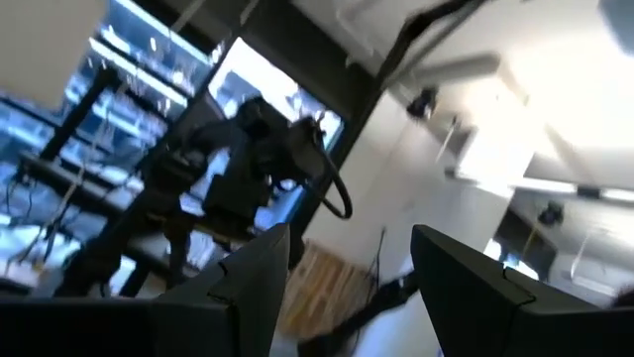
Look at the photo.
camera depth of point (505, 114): 3.12m
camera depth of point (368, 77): 3.62m
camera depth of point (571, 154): 3.24m
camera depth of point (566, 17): 2.09m
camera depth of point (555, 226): 4.16m
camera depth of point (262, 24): 3.15m
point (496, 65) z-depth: 2.72m
